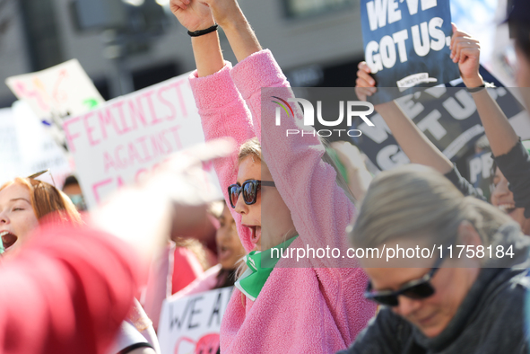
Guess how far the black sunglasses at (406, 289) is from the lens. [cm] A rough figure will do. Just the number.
140
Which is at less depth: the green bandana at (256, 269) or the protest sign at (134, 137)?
green bandana
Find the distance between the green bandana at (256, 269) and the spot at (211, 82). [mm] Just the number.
458
